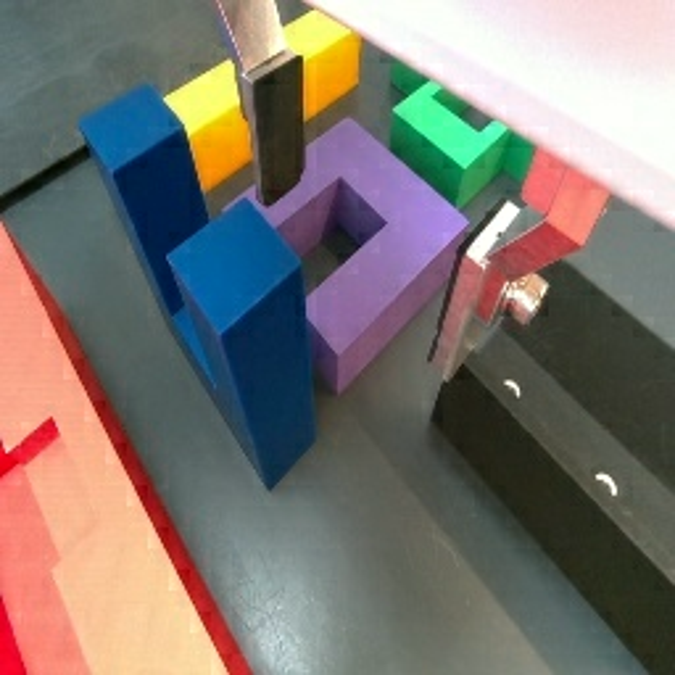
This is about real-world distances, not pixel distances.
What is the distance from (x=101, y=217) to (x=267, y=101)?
0.638 feet

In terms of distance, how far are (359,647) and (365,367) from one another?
0.332 ft

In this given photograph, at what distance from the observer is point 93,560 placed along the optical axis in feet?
0.439

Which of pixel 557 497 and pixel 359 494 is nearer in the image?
pixel 557 497

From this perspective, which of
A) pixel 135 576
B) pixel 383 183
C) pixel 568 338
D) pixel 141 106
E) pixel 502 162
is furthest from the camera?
pixel 502 162

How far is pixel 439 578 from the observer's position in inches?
7.12

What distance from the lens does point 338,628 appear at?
17.3 cm

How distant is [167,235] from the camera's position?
174 mm

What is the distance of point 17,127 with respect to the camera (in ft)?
0.907

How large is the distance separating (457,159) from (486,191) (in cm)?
4.4

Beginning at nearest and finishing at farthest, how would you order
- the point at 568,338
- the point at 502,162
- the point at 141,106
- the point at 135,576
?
the point at 135,576 < the point at 141,106 < the point at 568,338 < the point at 502,162

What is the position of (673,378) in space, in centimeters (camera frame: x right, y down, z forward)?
(15.6, 1.3, 18.5)

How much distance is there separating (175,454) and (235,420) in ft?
0.175

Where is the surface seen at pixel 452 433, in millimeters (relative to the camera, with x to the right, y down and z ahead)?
(60, 34, 203)

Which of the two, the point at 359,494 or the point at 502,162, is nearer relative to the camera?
the point at 359,494

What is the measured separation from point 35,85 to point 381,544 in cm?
31.4

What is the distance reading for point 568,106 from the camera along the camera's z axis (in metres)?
0.060

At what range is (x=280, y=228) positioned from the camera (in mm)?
232

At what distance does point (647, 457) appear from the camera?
0.633 feet

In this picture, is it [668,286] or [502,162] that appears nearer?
[668,286]

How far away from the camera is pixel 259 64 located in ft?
0.423

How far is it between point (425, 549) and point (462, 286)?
0.351 ft

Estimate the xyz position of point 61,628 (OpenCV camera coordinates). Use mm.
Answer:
(-113, 91, 173)
